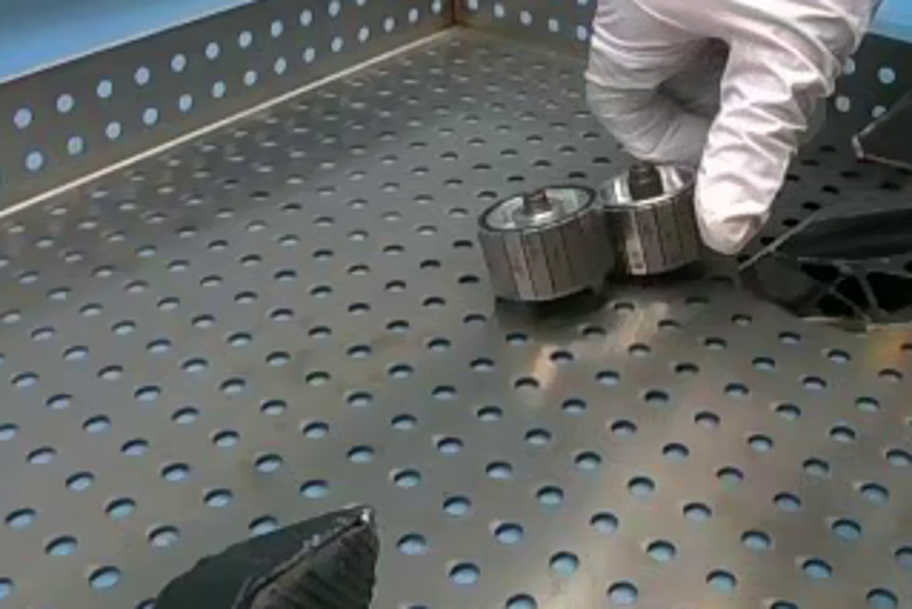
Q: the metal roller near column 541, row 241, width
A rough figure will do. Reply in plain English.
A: Somewhere near 34 mm.
